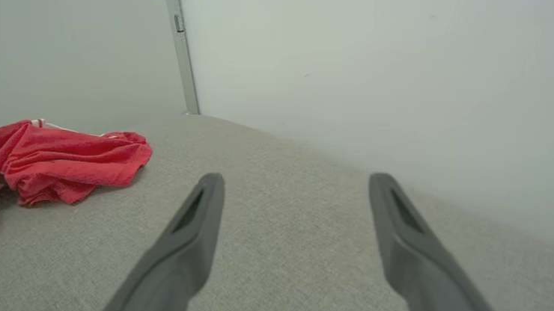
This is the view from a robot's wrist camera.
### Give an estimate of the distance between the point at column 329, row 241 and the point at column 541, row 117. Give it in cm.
about 30.9 centimeters

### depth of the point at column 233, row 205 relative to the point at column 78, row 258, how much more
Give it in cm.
about 5.3 centimeters

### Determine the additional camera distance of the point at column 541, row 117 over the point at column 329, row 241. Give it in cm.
about 9.3 centimeters

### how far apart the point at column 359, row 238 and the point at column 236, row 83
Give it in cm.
about 53.8 centimeters

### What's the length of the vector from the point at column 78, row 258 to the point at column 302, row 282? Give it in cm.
about 19.5 centimeters

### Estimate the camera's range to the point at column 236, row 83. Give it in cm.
about 78.7 centimeters

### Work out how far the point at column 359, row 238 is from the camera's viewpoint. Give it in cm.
about 32.8 centimeters

